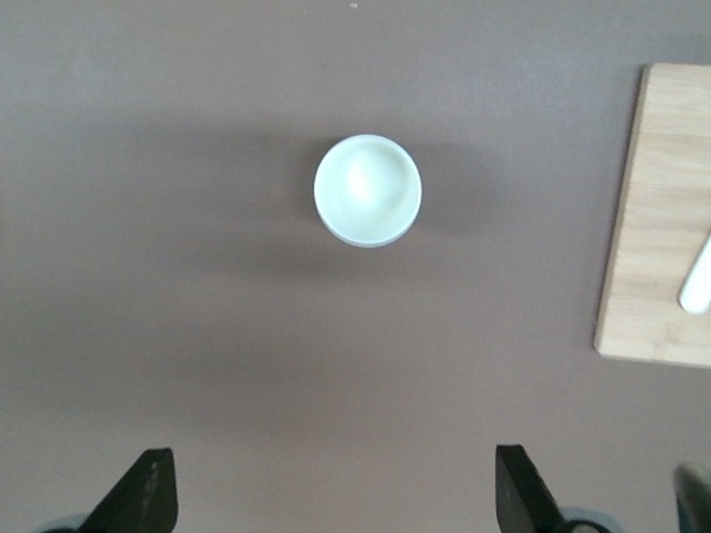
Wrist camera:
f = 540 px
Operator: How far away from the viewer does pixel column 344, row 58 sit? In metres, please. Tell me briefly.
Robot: The distance between the lens and pixel column 344, row 58 is 0.436m.
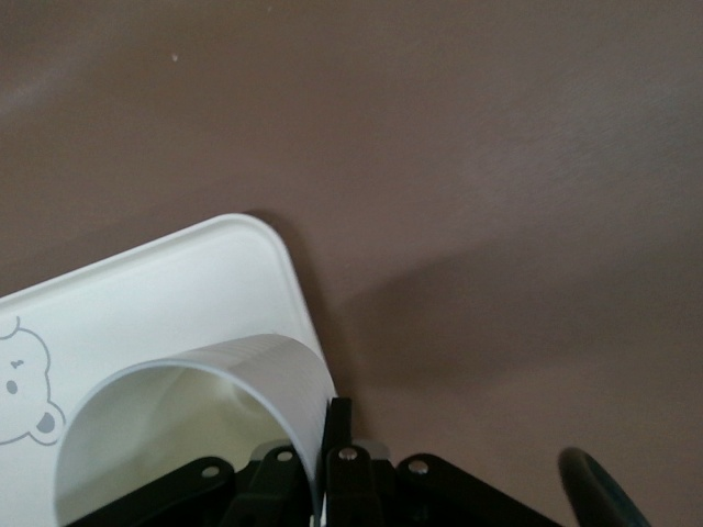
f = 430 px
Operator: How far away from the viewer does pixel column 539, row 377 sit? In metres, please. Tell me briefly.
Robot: The distance between the lens and pixel column 539, row 377 is 0.236m.
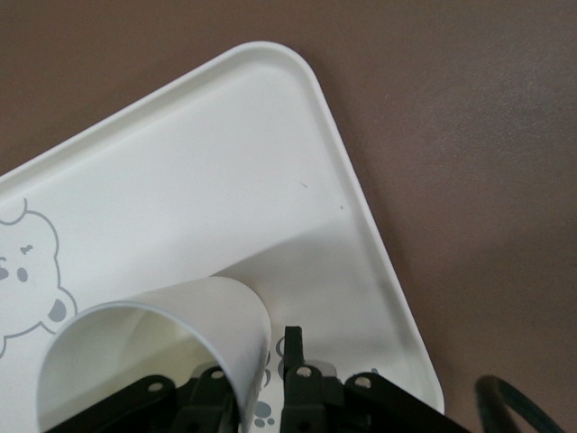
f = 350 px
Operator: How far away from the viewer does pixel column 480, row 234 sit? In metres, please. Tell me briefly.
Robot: The distance between the lens and pixel column 480, row 234 is 0.167m.
